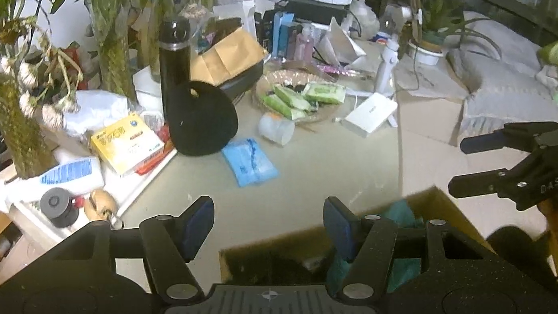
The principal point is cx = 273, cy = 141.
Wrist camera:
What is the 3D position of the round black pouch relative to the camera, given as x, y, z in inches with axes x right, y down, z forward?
-4.7, -1.0, 20.6
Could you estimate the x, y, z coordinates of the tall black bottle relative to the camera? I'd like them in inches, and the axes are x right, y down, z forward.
-7.2, -5.1, 21.6
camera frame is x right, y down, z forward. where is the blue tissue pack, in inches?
-1.4, 2.1, 22.0
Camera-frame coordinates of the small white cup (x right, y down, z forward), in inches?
0.7, -0.6, 24.0
